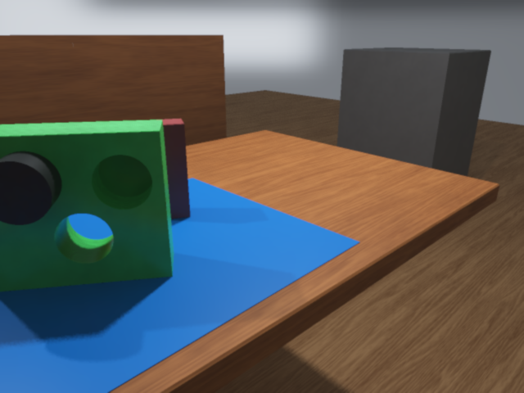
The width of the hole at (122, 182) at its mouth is 5 centimeters.
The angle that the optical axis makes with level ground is 21 deg.
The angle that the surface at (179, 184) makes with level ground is 90 deg.
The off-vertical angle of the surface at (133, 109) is 0 deg.
